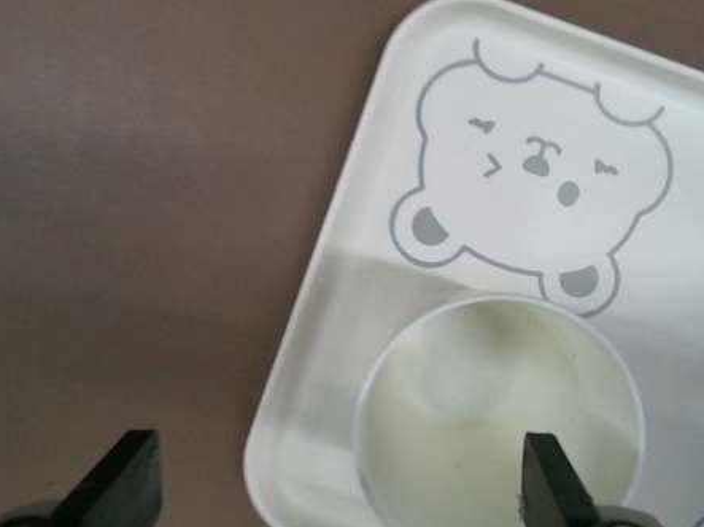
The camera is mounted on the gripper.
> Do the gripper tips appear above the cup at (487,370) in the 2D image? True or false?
False
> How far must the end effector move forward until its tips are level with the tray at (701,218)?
8.1 cm
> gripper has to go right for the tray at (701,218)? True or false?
True
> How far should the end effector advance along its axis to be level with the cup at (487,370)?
7.7 cm
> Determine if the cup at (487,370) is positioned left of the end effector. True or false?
False
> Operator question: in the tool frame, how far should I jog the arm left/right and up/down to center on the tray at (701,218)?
Right by 13.6 cm, up by 6.1 cm
